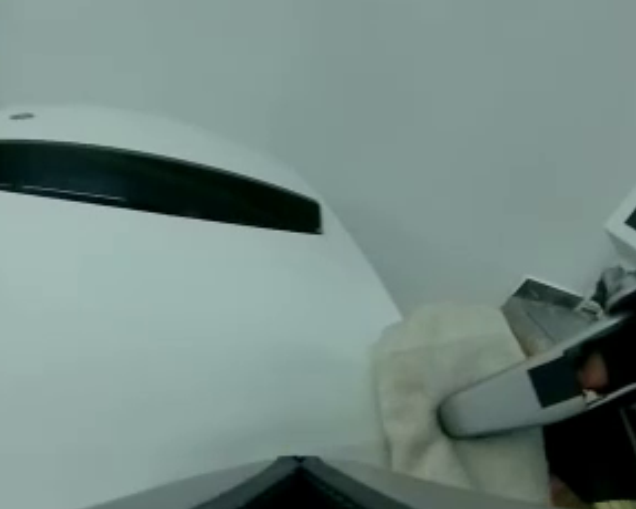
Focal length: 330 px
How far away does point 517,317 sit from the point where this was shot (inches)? Roughly 47.9 inches.
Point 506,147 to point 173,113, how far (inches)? Roughly 28.8 inches.
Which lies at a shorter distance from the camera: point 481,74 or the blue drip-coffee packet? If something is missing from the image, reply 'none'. none
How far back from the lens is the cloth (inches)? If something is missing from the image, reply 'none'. Roughly 6.9 inches.
